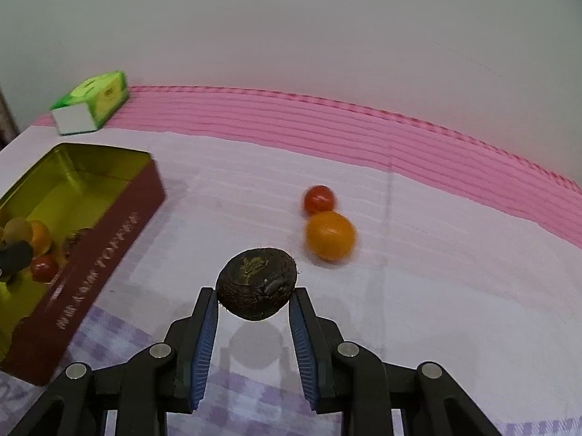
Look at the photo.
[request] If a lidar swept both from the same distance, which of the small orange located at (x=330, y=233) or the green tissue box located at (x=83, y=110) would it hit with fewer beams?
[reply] the small orange
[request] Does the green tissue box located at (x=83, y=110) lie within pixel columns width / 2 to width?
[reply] no
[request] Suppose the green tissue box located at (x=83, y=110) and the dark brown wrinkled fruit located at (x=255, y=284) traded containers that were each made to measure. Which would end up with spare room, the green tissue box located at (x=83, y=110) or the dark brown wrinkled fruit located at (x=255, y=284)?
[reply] the dark brown wrinkled fruit
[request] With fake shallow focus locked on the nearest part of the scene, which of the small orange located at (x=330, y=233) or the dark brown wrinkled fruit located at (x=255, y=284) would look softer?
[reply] the small orange
